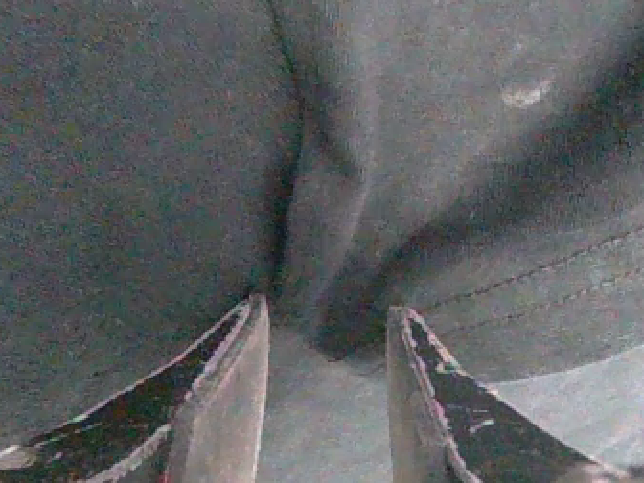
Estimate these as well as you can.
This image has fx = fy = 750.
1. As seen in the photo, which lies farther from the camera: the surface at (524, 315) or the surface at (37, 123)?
surface at (524, 315)
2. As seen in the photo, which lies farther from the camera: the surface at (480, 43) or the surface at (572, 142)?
surface at (572, 142)
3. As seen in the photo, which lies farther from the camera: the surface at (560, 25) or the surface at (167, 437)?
surface at (560, 25)
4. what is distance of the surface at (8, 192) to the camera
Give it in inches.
4.4
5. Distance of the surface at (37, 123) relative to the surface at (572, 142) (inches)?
4.3
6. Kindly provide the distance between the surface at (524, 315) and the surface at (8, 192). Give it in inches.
4.4
